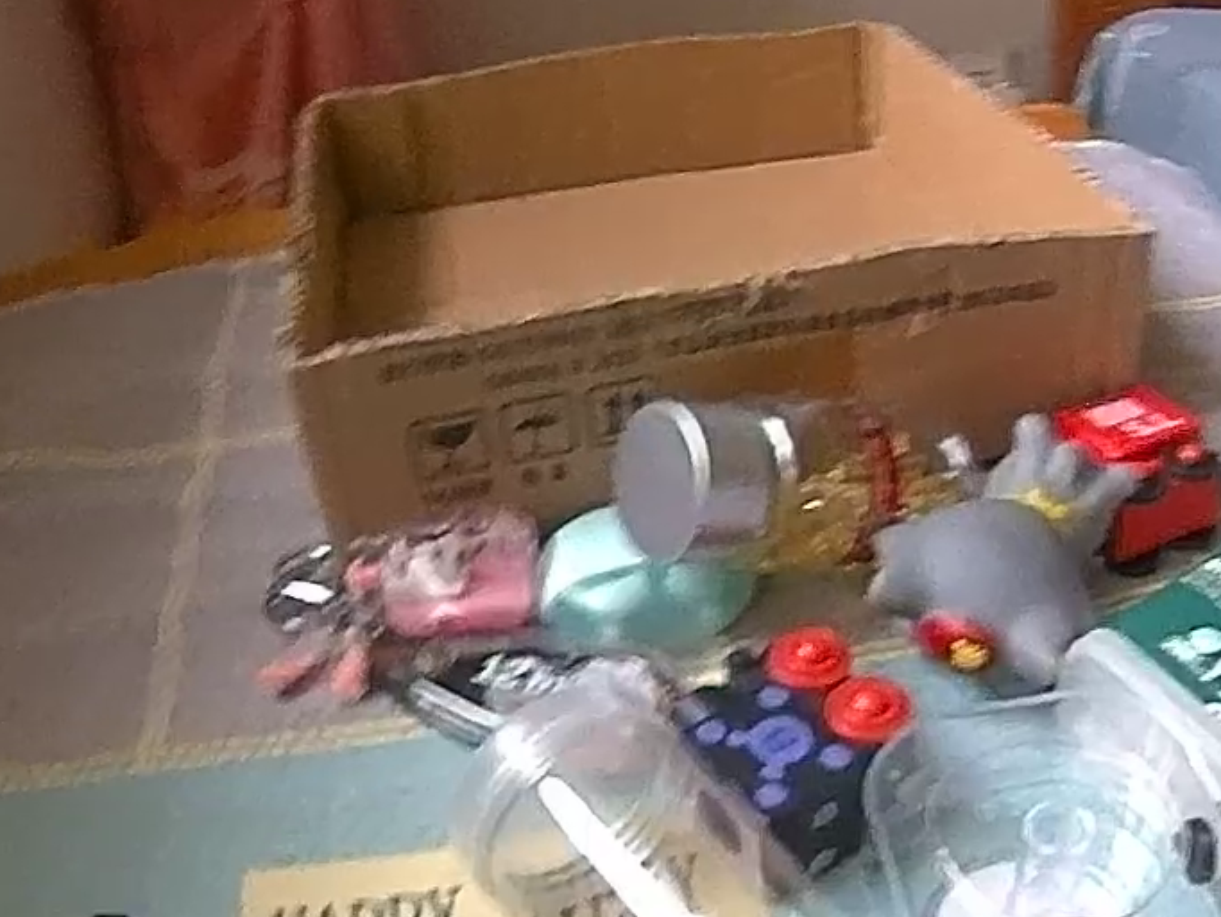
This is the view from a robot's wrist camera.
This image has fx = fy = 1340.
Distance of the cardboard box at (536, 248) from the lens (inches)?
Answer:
The camera is 20.4 in from the cardboard box at (536, 248).
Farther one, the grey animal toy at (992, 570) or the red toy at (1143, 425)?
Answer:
The red toy, by depth.
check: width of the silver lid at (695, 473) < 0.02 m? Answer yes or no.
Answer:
No
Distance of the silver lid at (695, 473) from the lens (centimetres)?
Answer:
That's 30.6 cm.
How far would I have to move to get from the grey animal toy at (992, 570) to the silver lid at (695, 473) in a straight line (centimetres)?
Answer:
Somewhere around 7.5 cm.
